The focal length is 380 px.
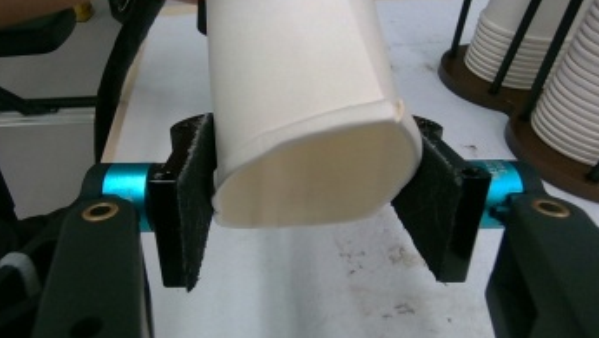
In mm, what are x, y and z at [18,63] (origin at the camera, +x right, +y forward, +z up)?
(-1153, 1452, 435)

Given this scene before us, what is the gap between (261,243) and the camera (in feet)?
0.698

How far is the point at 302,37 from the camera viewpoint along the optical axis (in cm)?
8.3

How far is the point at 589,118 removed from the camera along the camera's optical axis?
24.1 centimetres

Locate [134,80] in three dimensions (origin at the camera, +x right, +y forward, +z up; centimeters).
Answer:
(-15.6, 34.4, 8.4)

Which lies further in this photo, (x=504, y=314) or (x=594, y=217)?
(x=594, y=217)

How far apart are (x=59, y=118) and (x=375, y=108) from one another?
1408mm

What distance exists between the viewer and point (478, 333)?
18.1 centimetres

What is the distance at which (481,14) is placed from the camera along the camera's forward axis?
0.327 m

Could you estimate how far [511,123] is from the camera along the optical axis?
28.8 cm

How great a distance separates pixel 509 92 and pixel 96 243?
0.334 meters

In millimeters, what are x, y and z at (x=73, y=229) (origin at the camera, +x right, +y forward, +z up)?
(-40, 63, -11)

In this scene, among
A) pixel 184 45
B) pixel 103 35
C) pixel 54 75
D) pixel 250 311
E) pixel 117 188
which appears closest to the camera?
pixel 117 188

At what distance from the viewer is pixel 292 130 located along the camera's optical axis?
0.078m

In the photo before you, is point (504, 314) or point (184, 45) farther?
point (184, 45)

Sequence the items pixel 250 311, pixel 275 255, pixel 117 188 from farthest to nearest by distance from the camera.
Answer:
1. pixel 275 255
2. pixel 250 311
3. pixel 117 188

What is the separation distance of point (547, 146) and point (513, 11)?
106 mm

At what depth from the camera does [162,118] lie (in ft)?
0.981

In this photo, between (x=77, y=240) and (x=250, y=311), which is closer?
(x=77, y=240)

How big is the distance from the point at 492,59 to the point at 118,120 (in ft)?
1.015

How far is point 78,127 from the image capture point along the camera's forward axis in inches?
46.38

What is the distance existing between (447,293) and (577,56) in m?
0.169

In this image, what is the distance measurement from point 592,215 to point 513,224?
0.210m
